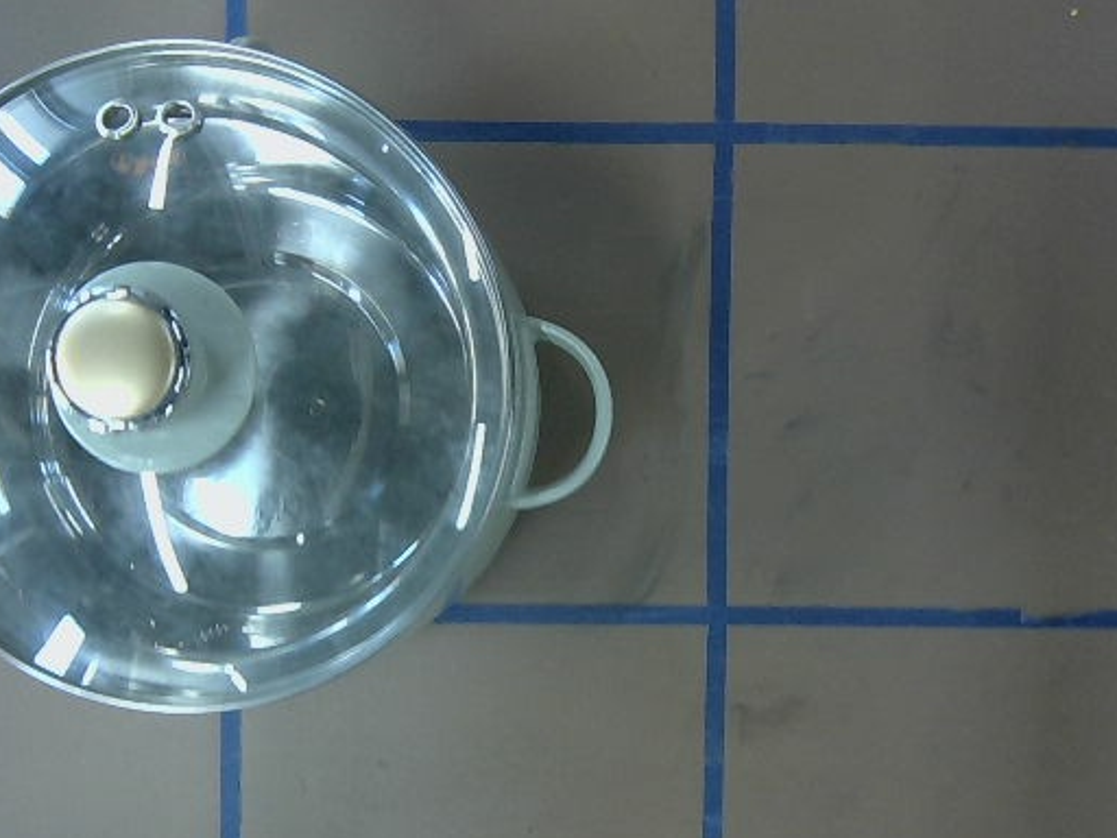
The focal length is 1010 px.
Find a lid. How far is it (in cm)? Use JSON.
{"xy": [197, 448], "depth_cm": 33.0}
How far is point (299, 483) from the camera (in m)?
0.442
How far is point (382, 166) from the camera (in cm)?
37.6
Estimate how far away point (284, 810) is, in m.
0.506
